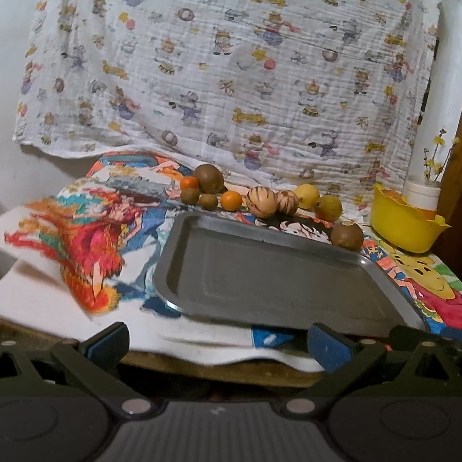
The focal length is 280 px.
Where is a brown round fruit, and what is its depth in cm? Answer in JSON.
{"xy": [210, 178], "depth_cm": 48.8}
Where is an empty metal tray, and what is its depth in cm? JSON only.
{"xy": [276, 282], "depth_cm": 29.9}
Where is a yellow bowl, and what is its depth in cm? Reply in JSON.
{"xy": [405, 225], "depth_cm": 48.5}
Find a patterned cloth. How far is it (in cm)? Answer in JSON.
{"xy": [235, 78], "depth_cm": 48.3}
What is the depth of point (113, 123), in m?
0.53
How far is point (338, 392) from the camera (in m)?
0.06
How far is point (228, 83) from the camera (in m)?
0.49
